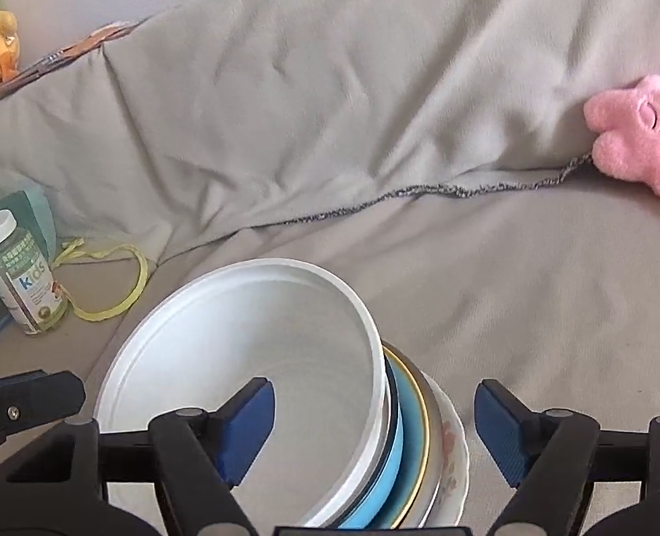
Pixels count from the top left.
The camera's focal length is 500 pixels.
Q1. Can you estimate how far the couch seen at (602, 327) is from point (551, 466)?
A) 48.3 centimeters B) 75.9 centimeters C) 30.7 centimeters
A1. C

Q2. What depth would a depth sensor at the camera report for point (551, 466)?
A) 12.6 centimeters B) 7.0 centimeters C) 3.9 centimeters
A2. B

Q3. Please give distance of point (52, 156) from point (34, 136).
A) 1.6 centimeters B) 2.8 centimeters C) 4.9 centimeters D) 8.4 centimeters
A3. C

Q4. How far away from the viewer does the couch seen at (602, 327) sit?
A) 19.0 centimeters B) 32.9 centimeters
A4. B

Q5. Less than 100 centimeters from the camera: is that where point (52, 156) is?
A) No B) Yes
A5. B

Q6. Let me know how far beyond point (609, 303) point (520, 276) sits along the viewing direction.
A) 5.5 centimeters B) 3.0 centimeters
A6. A

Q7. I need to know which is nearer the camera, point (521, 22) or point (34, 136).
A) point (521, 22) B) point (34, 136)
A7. A

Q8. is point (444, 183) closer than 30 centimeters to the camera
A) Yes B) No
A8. B

